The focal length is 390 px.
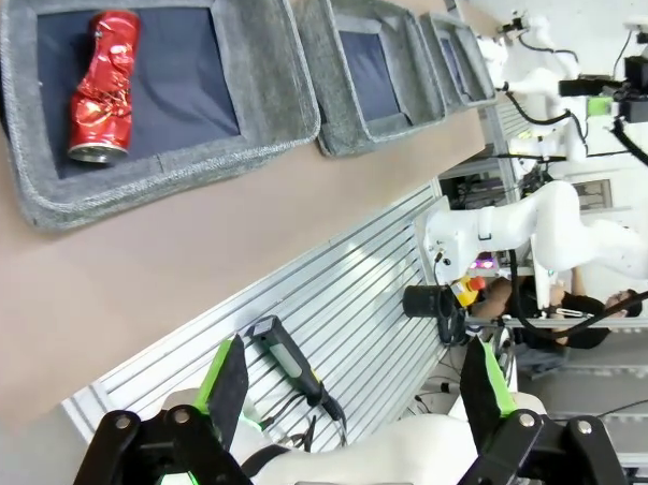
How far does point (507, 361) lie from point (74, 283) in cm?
118.2

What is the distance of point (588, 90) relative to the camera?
0.428 m

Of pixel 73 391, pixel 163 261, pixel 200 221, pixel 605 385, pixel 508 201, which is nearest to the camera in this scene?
pixel 73 391

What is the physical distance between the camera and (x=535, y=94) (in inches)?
52.97

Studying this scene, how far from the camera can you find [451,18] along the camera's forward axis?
2.573ft

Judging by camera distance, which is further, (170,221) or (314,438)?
(314,438)

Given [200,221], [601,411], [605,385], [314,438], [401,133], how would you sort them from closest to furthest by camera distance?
1. [200,221]
2. [401,133]
3. [314,438]
4. [601,411]
5. [605,385]

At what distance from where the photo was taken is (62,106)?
26.6 cm

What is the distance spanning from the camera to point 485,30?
1853mm

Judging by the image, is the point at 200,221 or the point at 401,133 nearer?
the point at 200,221

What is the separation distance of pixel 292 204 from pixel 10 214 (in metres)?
0.316

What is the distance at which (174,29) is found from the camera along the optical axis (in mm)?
348

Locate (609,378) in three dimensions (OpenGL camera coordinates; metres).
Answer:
(2.479, -1.167, -2.598)

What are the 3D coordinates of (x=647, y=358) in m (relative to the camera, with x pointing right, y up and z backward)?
(2.918, -1.033, -2.537)

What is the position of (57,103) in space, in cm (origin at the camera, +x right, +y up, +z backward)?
(-22.6, 11.9, -26.2)

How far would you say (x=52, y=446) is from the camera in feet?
1.185

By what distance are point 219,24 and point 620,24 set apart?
3438 millimetres

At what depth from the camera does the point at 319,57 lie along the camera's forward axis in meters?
0.454

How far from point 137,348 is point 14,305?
4.66 inches

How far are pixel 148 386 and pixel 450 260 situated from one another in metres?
0.796

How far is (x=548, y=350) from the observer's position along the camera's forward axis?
7.735 feet

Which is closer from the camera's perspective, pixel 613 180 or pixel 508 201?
pixel 508 201

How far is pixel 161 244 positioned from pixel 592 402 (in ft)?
11.324
